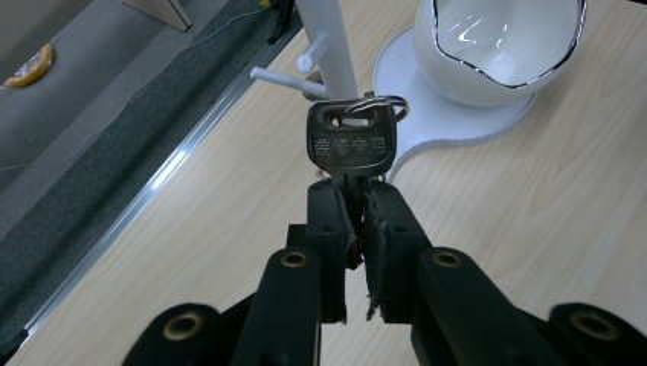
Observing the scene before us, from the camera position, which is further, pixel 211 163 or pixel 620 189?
pixel 211 163

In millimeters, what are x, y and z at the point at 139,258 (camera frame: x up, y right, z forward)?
(-83, -204, 365)

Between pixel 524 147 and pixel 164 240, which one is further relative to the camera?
pixel 164 240

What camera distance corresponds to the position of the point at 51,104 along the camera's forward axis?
1505 mm

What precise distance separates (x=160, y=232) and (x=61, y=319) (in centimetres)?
13.6

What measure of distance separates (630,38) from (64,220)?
1596 millimetres

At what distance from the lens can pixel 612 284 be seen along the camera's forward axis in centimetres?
27.0

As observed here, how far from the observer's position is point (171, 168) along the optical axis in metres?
1.222

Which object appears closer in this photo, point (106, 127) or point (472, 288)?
point (472, 288)

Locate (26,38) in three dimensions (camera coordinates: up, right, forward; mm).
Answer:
(451, -927, 1029)

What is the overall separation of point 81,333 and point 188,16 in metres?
1.587

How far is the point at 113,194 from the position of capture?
123.8cm

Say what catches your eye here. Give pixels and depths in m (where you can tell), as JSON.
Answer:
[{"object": "thin wire ring", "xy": [374, 104]}, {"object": "silver metal key", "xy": [351, 141], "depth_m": 0.114}, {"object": "short white peg", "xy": [286, 78], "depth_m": 0.217}]

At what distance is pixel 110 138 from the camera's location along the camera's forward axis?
4.434ft

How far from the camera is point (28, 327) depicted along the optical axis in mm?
1077

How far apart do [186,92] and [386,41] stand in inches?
46.15

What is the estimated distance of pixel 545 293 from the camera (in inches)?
10.89

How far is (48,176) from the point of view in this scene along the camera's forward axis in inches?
52.63
